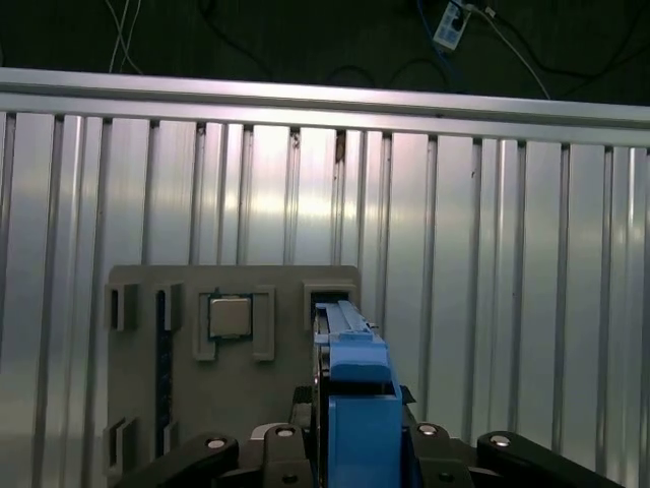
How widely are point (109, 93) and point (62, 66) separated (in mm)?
1092

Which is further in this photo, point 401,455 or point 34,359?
point 34,359

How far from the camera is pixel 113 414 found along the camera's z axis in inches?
12.80

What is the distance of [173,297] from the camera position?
314 millimetres

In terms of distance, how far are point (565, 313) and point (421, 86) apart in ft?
3.322

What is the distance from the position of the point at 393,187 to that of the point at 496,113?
113 mm

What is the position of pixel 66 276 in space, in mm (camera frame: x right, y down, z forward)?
(-216, 23, 337)

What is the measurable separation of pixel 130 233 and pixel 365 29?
3.626 ft

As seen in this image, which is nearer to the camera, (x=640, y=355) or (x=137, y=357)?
(x=137, y=357)

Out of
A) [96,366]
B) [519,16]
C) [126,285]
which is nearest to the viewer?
[126,285]

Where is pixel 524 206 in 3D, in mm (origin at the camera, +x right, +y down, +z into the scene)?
(178, -37, 354)

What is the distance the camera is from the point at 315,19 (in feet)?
3.902

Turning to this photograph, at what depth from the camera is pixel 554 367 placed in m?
0.349

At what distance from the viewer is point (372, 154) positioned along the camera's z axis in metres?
0.349

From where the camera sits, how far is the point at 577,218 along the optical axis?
354mm

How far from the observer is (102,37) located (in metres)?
1.179

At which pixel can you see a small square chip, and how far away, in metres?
(231,318), 0.323 metres

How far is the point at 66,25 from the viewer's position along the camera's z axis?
117.8 cm
